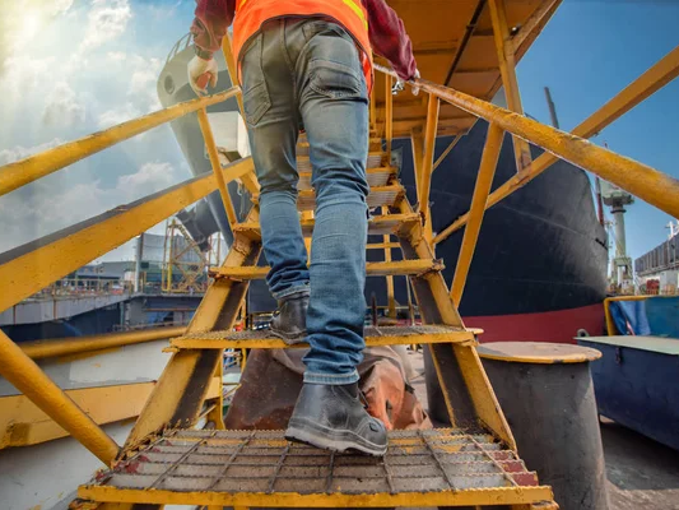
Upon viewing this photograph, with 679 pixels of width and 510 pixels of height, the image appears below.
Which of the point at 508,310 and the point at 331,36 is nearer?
the point at 331,36

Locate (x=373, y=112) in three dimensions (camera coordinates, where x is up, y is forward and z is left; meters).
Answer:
(1.54, 3.55, -0.37)

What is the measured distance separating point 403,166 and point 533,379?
552 centimetres

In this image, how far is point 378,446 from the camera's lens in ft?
2.90

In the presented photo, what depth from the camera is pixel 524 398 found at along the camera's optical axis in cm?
197

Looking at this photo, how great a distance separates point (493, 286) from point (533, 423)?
16.6ft

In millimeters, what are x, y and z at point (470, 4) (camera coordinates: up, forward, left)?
(2176, 2852, -1138)

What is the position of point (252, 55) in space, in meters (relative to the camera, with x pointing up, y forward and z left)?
(0.71, 1.16, 0.31)

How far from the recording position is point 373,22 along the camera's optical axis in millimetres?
1461

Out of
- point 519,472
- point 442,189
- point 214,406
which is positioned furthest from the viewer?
point 442,189

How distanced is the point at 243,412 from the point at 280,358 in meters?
0.37

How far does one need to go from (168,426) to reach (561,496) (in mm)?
2154

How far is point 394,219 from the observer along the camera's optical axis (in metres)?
1.91

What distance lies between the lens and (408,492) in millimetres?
747

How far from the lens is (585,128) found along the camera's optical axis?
1.95 meters

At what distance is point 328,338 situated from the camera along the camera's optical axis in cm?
90

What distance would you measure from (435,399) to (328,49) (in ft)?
9.45

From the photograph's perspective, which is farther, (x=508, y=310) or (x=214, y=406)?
(x=508, y=310)

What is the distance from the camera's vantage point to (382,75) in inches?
153

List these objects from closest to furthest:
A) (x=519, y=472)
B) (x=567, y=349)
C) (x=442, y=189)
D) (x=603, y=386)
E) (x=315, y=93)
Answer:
(x=519, y=472) < (x=315, y=93) < (x=567, y=349) < (x=603, y=386) < (x=442, y=189)

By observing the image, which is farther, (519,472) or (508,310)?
(508,310)

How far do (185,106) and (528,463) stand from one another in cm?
280

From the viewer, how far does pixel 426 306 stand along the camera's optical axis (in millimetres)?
1566
